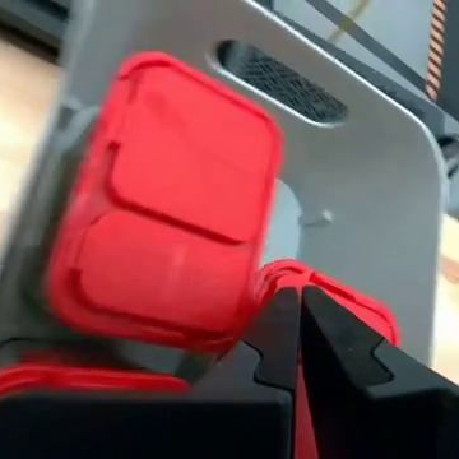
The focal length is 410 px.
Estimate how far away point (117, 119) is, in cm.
8.6
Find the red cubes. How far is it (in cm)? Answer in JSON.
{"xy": [170, 203], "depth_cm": 8.9}
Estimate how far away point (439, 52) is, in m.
1.852
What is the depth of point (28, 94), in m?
0.153
